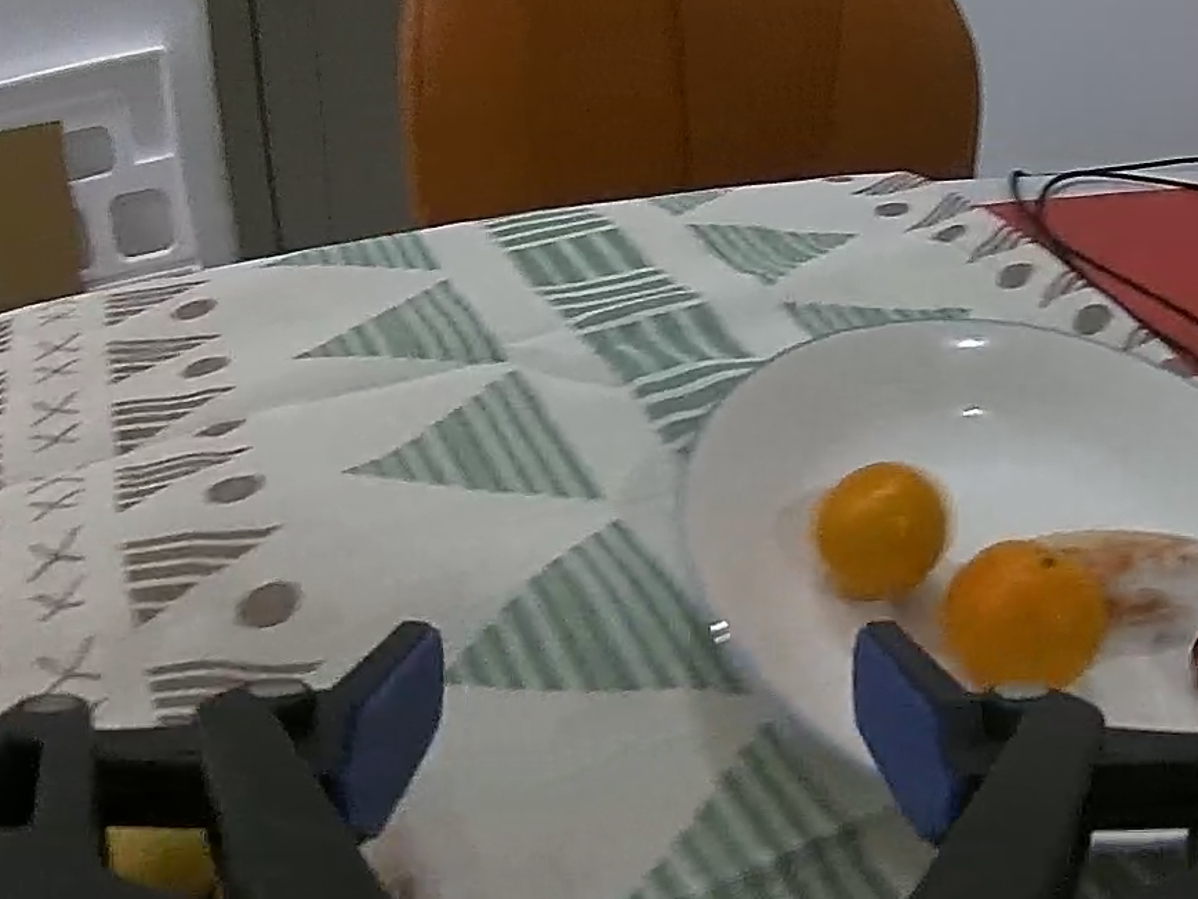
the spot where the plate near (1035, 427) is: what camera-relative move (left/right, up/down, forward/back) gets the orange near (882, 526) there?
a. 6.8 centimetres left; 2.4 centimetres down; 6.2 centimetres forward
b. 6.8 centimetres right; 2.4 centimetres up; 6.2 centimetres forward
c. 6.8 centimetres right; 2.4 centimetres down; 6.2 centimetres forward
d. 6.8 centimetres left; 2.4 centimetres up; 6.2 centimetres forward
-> b. 6.8 centimetres right; 2.4 centimetres up; 6.2 centimetres forward
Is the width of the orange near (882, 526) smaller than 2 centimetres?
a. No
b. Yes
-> a. No
